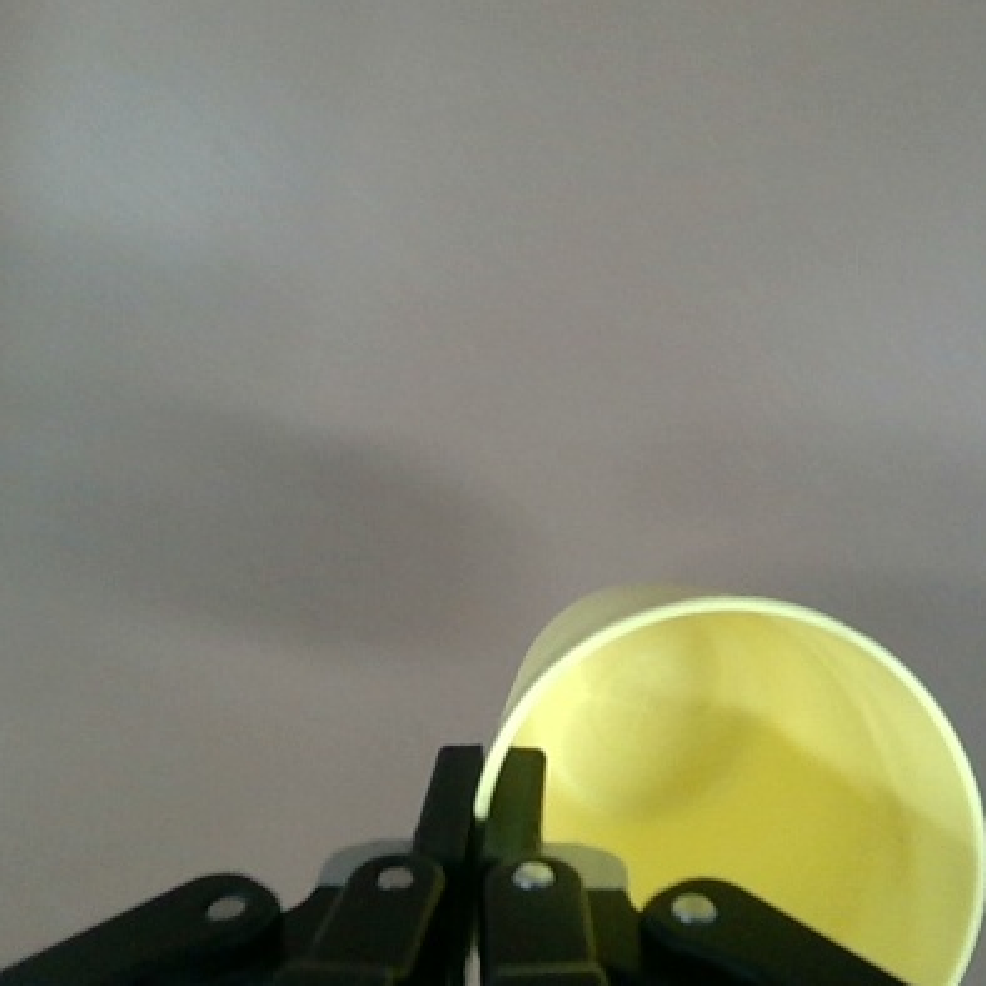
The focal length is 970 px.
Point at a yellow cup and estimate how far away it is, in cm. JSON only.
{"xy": [731, 739], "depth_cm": 21.7}
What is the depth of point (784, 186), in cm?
31.5
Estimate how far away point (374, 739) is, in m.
0.35
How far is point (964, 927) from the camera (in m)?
0.15
